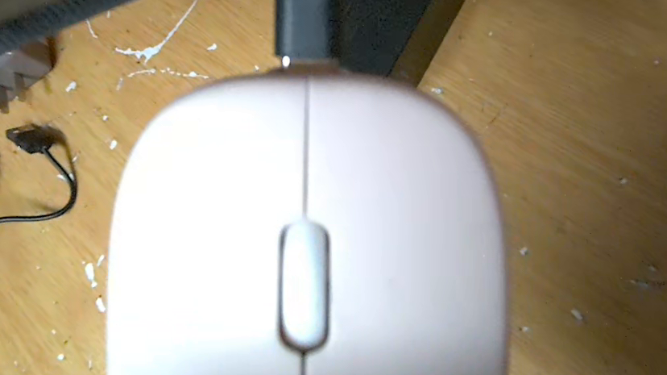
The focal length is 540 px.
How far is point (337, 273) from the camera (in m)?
0.07
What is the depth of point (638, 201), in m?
0.17
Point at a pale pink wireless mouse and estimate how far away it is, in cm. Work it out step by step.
Position in the image: (310, 267)
Edge pixels: (106, 334), (506, 334)
Span in pixels = 506 − 106 = 400 px
True span ≈ 5.1 cm
Distance = focal length × true span ÷ span in pixels = 540 × 5.1 ÷ 400 = 6.9 cm
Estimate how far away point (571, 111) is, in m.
0.18
